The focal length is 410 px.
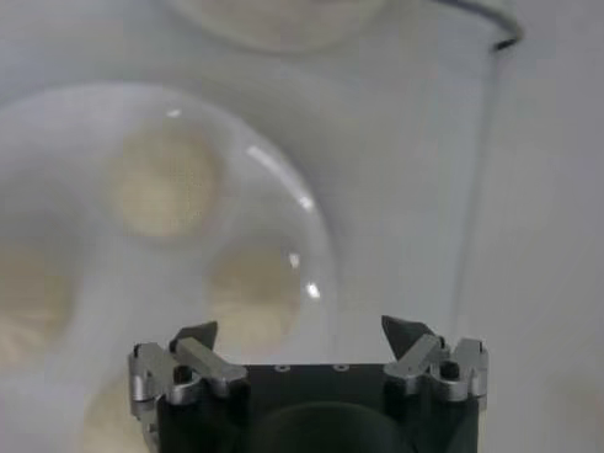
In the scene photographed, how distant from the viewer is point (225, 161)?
33.6 cm

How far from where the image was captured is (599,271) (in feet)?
1.264

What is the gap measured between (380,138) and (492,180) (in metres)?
0.134

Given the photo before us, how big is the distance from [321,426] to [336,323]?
0.257 meters

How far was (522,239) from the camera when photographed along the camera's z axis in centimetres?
40.3

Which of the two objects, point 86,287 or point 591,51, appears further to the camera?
point 591,51

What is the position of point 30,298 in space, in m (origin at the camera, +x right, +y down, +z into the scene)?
(-0.191, 0.050, 0.272)

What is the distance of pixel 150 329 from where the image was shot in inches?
12.14

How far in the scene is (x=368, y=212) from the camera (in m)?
0.411

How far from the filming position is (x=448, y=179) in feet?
1.509

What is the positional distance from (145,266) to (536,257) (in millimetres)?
351

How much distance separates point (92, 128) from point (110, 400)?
0.201 meters

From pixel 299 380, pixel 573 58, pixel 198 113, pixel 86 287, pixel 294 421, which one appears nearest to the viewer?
pixel 294 421

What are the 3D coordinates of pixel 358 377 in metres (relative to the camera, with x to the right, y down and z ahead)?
(0.022, 0.059, 0.159)

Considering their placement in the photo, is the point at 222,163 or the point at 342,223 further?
the point at 342,223

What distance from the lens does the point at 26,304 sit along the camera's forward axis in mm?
271

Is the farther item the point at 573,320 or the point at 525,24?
the point at 525,24

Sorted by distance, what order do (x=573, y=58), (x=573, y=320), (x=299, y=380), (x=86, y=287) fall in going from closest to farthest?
(x=299, y=380) < (x=86, y=287) < (x=573, y=320) < (x=573, y=58)

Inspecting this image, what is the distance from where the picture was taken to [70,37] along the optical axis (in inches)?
11.70

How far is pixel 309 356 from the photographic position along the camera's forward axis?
36.8cm

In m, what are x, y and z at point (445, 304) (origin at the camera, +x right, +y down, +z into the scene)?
(0.155, 0.085, 0.443)

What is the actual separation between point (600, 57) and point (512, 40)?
0.090m

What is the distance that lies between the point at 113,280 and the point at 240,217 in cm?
11.1
